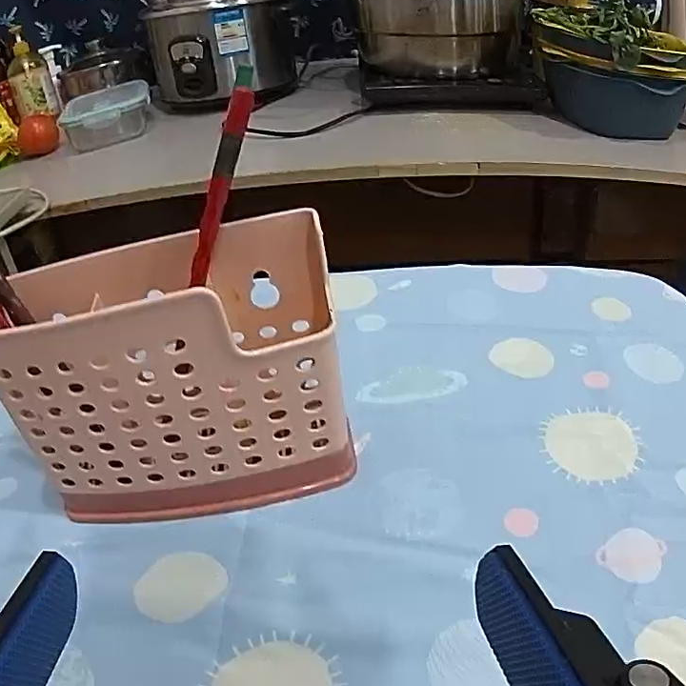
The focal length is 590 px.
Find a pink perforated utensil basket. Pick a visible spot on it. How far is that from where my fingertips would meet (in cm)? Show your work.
Where the fingertips would meet: pixel (281, 568), depth ~ 12.9 cm
Pink perforated utensil basket: pixel (158, 398), depth ~ 29.4 cm
Ahead = object depth - fingertip depth = 29.4 - 12.9 = 16.5 cm
Right of the fingertips ~ -6.0 cm
Down from the fingertips ~ -4.0 cm
Straight-line distance = sqrt(ahead**2 + right**2 + down**2) = sqrt(16.5**2 + (-6.0)**2 + (-4.0)**2) = 18.0 cm
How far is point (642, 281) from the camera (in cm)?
45.0
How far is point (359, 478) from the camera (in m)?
0.344
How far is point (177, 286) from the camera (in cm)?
31.8
